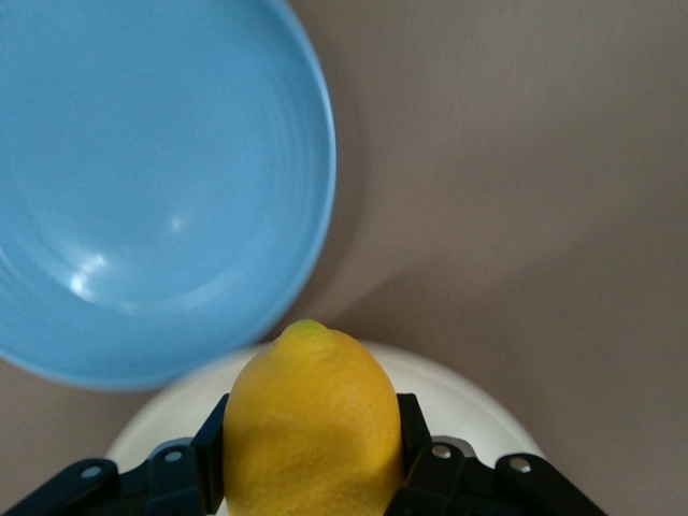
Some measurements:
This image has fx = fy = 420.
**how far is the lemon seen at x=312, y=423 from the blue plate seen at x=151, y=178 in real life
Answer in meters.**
About 0.137 meters

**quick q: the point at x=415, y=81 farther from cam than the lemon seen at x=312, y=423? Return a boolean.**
True

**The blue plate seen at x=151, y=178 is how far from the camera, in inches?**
About 7.4 inches

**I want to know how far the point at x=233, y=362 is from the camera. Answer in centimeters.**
About 17.0 centimeters

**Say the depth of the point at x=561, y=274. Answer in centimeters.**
About 19.8 centimeters

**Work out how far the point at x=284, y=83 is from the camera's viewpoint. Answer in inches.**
About 7.2 inches

